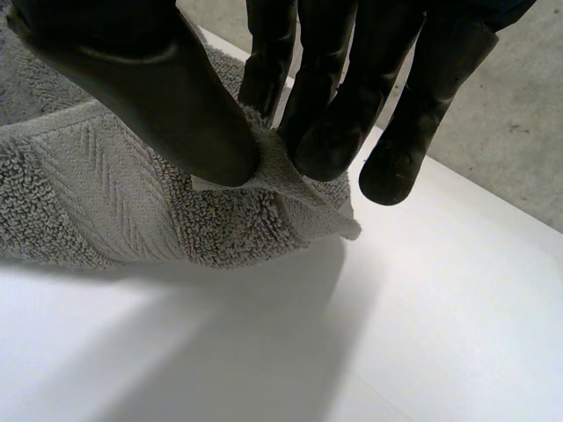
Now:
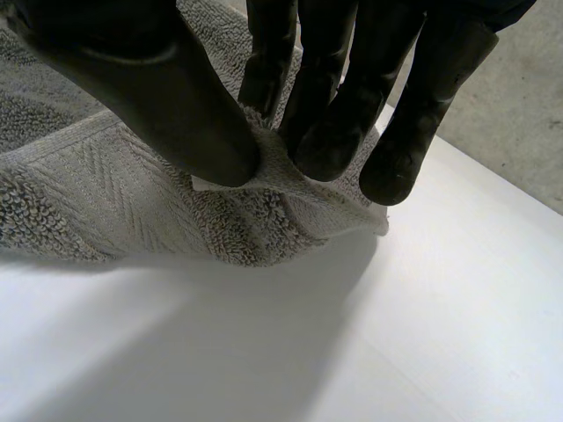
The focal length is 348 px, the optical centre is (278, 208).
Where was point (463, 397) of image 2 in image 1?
[427, 402]
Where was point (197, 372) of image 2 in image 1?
[161, 399]
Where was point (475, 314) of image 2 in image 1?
[440, 319]
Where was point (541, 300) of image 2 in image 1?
[505, 299]
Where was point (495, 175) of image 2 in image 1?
[464, 179]
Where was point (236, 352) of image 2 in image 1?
[200, 376]
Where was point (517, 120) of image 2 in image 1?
[480, 126]
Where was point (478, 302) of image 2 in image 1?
[443, 307]
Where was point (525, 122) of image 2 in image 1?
[487, 127]
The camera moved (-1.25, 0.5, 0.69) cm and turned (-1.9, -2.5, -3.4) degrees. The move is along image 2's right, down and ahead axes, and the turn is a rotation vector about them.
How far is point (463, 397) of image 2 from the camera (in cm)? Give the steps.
In image 1: (427, 402)
Lens distortion: small
Without the rotation = (427, 402) rotated by (1.9, 2.5, 3.4) degrees = (431, 400)
Parallax in x = 431 - 463 = -32 px
Pixels from centre = 431 - 278 = 153 px
Depth = (focal length * move right - pixels from centre * move ahead) / parallax = (348 * (-1.25) - 153 * 0.69) / (-32) = (-435 - 105.57) / (-32) = -540.57 / (-32) = 16.9 cm
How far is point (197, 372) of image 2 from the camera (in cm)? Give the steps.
In image 1: (161, 399)
Lens distortion: small
Without the rotation = (161, 399) rotated by (1.9, 2.5, 3.4) degrees = (169, 375)
Parallax in x = 169 - 197 = -28 px
Pixels from centre = 169 - 278 = -109 px
Depth = (focal length * move right - pixels from centre * move ahead) / parallax = (348 * (-1.25) - (-109) * 0.69) / (-28) = (-435 - (-75.21)) / (-28) = -359.79 / (-28) = 12.8 cm
